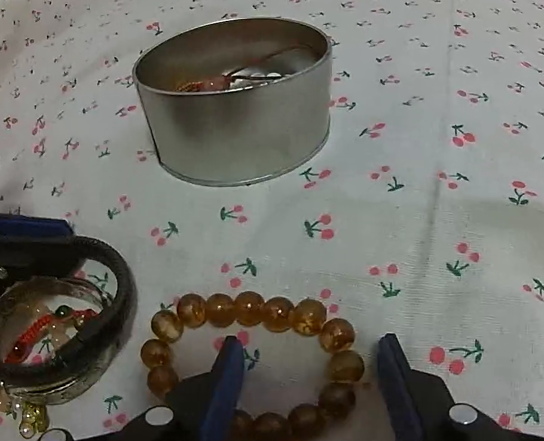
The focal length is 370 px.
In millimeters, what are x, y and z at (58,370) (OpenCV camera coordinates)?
(-80, 52, 111)

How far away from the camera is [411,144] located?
163mm

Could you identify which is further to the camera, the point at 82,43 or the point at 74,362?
the point at 82,43

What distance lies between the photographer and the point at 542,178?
0.13 m

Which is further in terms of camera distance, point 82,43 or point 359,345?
point 82,43

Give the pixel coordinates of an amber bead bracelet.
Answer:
(250, 305)

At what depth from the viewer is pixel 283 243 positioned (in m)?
0.14

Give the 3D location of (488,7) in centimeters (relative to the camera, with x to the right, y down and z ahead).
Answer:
(19.9, -21.5, 26.7)

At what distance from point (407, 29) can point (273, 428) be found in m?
0.28

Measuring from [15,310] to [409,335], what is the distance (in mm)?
172

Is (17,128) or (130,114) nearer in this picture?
(130,114)

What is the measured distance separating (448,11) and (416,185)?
23.5 centimetres

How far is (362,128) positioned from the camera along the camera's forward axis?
18.0 cm

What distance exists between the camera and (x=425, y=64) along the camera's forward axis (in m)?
0.21

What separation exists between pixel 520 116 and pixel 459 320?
0.13m

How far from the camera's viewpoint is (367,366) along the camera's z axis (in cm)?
10.8

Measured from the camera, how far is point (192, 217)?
16.1cm

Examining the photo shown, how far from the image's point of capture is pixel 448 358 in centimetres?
10.2
